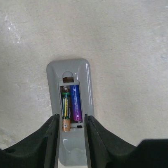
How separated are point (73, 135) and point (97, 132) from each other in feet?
0.395

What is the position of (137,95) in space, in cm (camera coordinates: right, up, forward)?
(6.4, -1.4, 22.0)

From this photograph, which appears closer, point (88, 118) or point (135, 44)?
point (88, 118)

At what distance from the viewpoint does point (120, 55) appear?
0.687 ft

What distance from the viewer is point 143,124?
0.228 meters

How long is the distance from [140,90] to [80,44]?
0.091m

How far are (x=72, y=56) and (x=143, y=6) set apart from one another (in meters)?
0.096

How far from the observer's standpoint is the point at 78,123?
0.206 m

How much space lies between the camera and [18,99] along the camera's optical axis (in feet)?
0.733

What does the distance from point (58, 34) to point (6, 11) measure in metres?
0.065

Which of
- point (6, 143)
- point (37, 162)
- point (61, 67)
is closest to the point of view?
point (37, 162)

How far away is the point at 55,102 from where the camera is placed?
8.06 inches

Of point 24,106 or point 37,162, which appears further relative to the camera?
point 24,106

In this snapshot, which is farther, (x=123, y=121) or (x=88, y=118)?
(x=123, y=121)

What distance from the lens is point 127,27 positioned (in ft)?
0.664

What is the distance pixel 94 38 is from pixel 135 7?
56 mm

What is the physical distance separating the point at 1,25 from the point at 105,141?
187mm

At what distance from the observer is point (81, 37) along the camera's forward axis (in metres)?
0.205

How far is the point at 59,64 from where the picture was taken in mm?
194

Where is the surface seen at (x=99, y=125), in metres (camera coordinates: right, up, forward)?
(0.009, -0.025, 0.110)

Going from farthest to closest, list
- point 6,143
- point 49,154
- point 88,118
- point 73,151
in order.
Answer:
point 6,143 > point 73,151 > point 88,118 > point 49,154

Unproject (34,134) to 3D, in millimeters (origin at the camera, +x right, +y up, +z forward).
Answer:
(-26, -26, 92)

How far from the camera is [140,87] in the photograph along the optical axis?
8.56 inches
